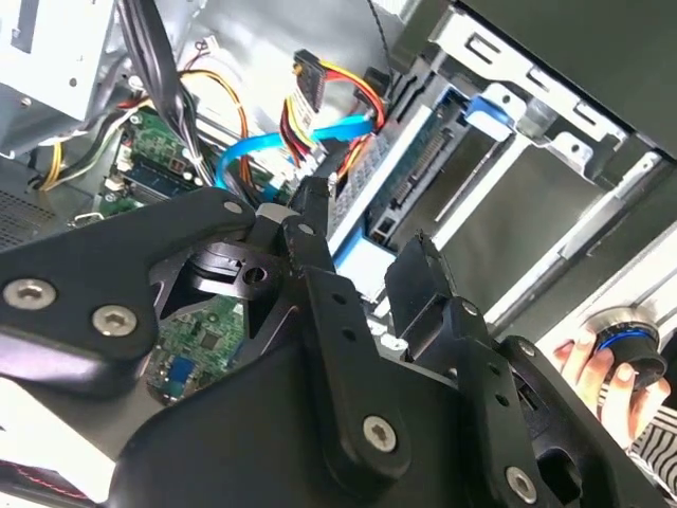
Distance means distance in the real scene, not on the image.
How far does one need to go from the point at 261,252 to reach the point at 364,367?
0.142 feet

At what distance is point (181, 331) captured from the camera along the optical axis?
0.411m

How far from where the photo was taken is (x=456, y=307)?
11.7 cm

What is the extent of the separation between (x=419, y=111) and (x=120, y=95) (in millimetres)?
199

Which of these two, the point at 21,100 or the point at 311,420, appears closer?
the point at 311,420

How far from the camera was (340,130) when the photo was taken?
0.217m

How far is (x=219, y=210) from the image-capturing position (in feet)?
0.338

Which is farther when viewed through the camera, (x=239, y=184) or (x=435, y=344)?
(x=239, y=184)

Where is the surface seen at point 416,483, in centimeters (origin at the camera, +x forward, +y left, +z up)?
(6.4, -1.2, -3.6)

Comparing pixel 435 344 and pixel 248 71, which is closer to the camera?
pixel 435 344

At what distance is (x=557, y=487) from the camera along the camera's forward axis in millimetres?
90

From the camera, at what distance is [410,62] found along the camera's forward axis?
13.9 cm

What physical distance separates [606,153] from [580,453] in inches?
4.60

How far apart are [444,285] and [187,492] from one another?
0.093m

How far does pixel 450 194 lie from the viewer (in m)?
0.182

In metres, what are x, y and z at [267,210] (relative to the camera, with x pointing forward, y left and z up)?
(0.121, 0.020, 0.012)

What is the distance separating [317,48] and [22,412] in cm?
28.7

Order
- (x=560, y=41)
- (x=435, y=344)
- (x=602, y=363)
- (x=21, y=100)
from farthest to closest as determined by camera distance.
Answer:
1. (x=602, y=363)
2. (x=21, y=100)
3. (x=560, y=41)
4. (x=435, y=344)

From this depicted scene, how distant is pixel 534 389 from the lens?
0.341ft

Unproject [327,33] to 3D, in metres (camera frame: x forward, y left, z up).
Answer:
(0.286, 0.006, 0.150)

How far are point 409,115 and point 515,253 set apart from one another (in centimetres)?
10.6

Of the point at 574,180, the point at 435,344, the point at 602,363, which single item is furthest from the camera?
the point at 602,363

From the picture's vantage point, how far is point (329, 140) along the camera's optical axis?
145mm
